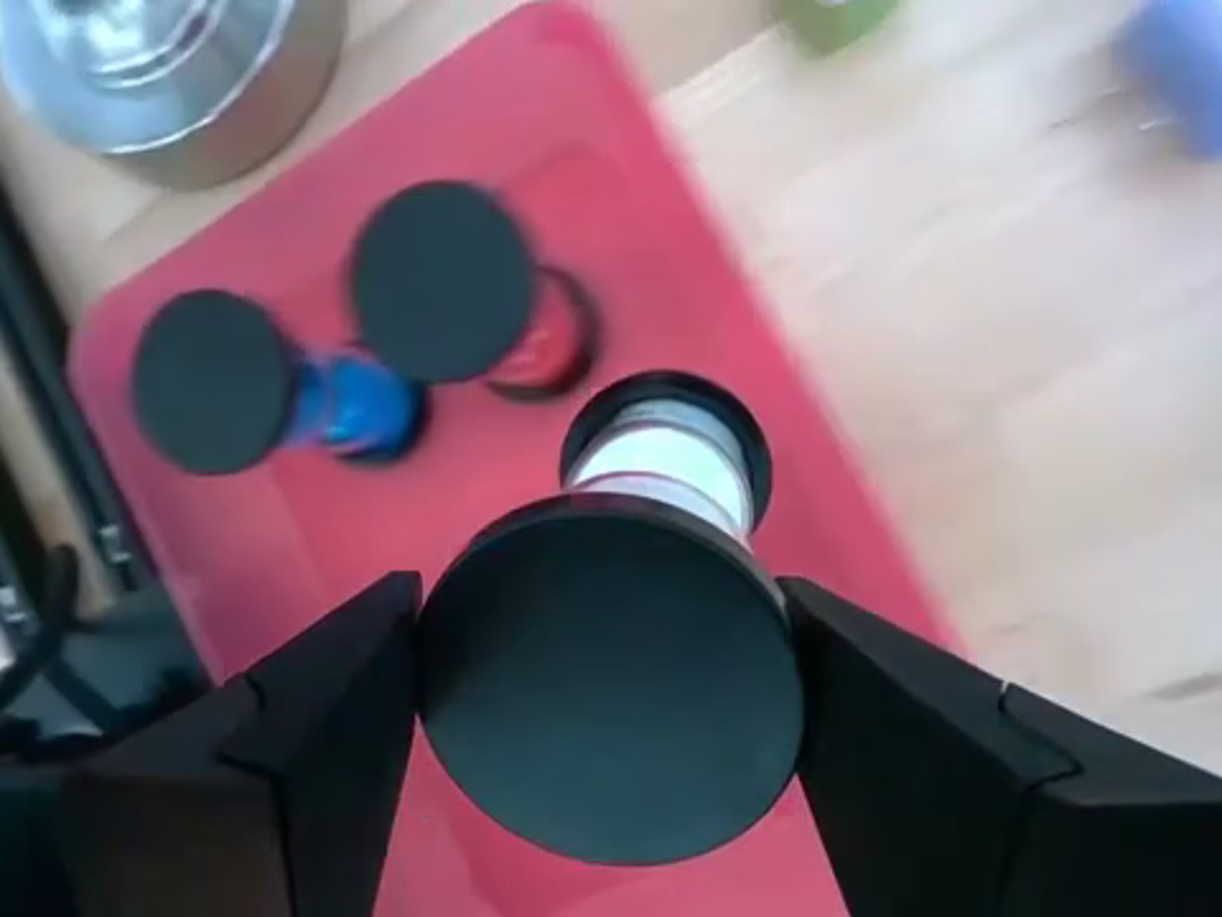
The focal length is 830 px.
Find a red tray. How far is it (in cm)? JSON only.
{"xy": [523, 118], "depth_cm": 26.2}
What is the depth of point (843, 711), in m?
0.083
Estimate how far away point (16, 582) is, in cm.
31.9
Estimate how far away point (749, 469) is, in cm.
14.1
